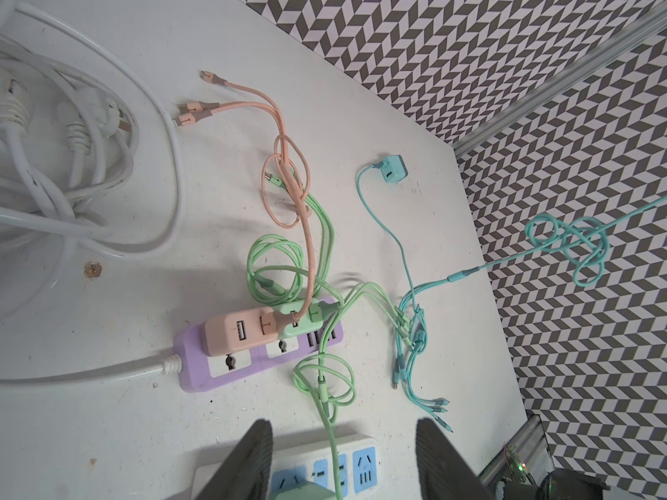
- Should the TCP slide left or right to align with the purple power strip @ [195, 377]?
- I'd say left.
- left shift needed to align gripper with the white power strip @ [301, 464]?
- Yes.
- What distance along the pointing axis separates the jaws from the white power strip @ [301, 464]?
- 9.0 centimeters more.
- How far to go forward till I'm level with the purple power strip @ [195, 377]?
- 9.5 centimeters in the pointing direction.
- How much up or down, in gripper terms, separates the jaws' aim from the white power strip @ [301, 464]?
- Roughly 16.3 centimeters down.
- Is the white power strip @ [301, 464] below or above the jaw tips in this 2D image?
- The white power strip @ [301, 464] appears below the jaw tips in the 2D image.
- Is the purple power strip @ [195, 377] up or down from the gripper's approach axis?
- The gripper should go down.
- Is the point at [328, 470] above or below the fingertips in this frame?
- The point at [328, 470] appears below the fingertips in the frame.
